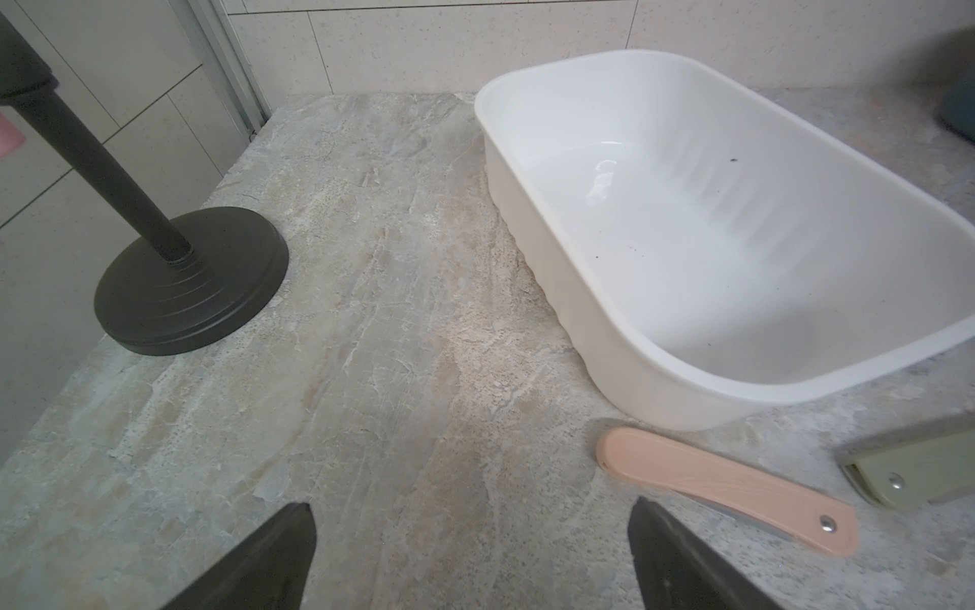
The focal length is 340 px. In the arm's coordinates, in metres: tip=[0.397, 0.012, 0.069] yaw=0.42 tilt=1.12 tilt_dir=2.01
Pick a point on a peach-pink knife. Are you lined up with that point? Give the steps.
Peach-pink knife: at (727, 491)
Where the gripper would land if lowered straight down: (481, 539)
Gap right in the image ≈ 0.101 m
Gap up in the image ≈ 0.014 m
Image right, in the arm's axes = (cos(yaw), sin(yaw)) = (cos(0.42), sin(0.42)) = (0.913, 0.408)
Image up, in the arm's axes = (-sin(yaw), cos(yaw)) = (-0.408, 0.913)
Move = gap right * image right + gap up * image up = 0.101 * (0.913, 0.408) + 0.014 * (-0.408, 0.913) = (0.087, 0.054) m
Target = tip + move = (0.397, 0.012) + (0.087, 0.054) = (0.484, 0.066) m
Length of the move = sqrt(0.087^2 + 0.054^2) = 0.102 m
Lined up (within 0.02 m)? 0.102 >= 0.02, so no
